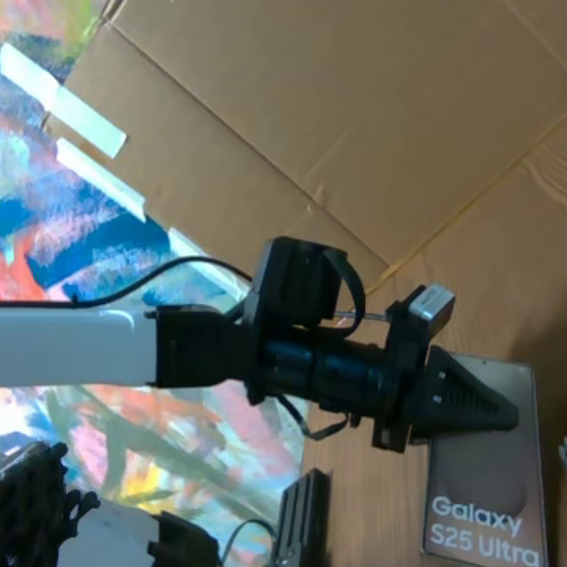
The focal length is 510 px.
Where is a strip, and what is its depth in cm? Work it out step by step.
Position in the image: (25, 73)
Endpoints: (0, 54), (119, 149)
Apparent size = sqrt((119 - 0)^2 + (149 - 54)^2) = 152 px
Real size ≈ 23.1 cm
Depth = focal length * real size / apparent size = 510 * 23.1 / 152 = 77.5 cm
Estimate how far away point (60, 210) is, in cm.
91.3
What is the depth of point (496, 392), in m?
0.385
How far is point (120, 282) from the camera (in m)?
0.964
